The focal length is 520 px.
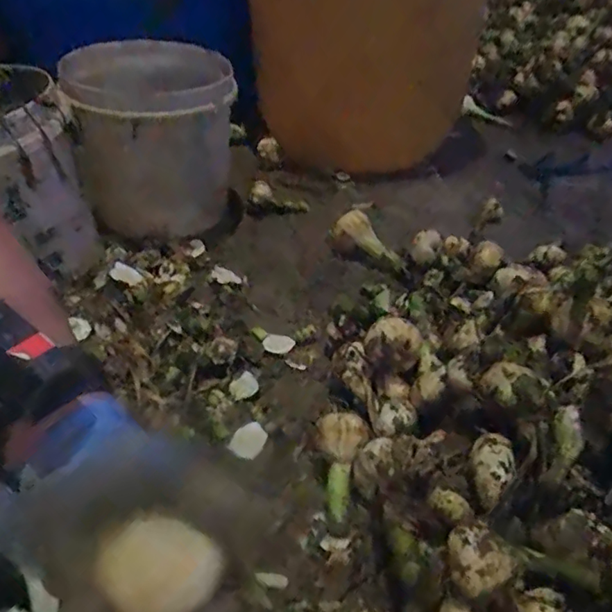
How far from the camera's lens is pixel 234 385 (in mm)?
621

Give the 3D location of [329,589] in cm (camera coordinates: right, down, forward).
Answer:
(2.1, 25.1, 46.3)

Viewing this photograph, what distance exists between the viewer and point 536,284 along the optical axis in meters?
0.581

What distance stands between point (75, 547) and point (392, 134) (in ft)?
2.819

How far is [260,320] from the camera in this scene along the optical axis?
72.3cm

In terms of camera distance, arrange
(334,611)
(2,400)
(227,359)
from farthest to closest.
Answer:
(227,359) > (334,611) > (2,400)

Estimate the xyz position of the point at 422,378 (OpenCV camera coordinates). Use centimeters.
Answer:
(12.7, 7.9, 57.0)

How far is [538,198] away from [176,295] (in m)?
0.552

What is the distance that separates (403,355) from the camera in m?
0.573

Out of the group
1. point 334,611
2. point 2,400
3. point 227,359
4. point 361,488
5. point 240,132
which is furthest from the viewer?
point 240,132

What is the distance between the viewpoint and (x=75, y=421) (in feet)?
0.918

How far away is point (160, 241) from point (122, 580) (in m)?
0.639

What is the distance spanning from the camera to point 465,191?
2.830 feet

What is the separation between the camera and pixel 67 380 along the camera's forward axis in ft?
0.943

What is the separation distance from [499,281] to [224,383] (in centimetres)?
35.3

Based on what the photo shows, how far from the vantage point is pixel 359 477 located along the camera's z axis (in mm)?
502

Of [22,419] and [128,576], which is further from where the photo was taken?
[22,419]

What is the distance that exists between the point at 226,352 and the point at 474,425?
0.304 meters

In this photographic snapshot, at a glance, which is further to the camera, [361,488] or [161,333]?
[161,333]

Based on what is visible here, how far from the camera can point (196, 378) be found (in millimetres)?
627

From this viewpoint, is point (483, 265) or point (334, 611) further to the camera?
point (483, 265)

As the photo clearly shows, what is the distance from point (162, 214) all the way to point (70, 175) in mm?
185

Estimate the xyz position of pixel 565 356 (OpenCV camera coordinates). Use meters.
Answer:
(0.251, 0.049, 0.508)
